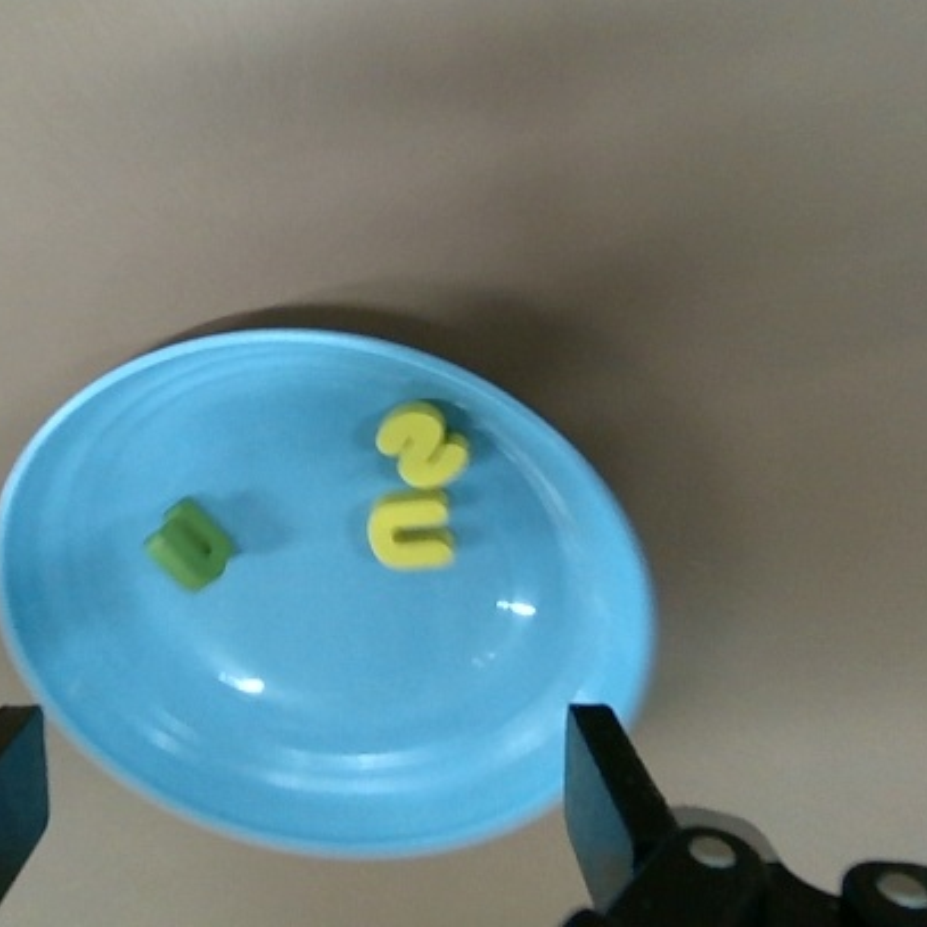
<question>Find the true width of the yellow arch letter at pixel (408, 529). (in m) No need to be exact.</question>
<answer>Approx. 0.02 m</answer>
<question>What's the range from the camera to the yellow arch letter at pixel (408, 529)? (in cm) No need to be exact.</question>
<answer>Approx. 26 cm</answer>
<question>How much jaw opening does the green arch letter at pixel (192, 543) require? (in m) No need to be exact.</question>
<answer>Approx. 0.02 m</answer>
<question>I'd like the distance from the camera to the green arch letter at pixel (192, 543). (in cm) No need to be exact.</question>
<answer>Approx. 26 cm</answer>
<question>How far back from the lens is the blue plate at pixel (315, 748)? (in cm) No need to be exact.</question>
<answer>Approx. 30 cm</answer>
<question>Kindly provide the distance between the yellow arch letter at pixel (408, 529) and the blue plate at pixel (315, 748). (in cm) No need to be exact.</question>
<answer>Approx. 10 cm</answer>
